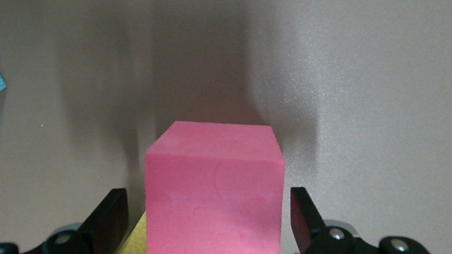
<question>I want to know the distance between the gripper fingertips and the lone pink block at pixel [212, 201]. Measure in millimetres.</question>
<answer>about 43 mm</answer>
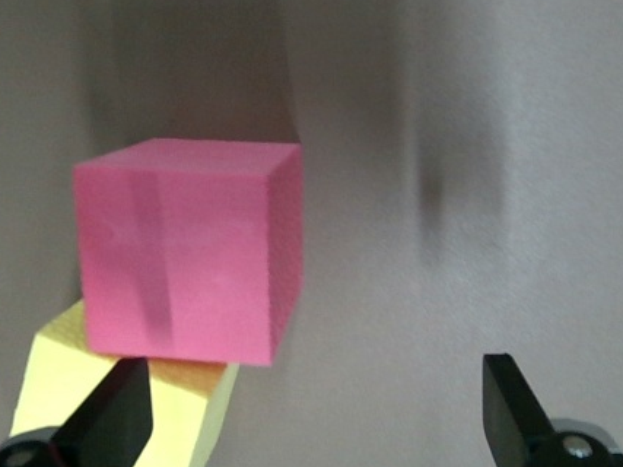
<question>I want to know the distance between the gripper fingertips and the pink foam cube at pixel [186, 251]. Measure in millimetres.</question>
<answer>about 51 mm</answer>
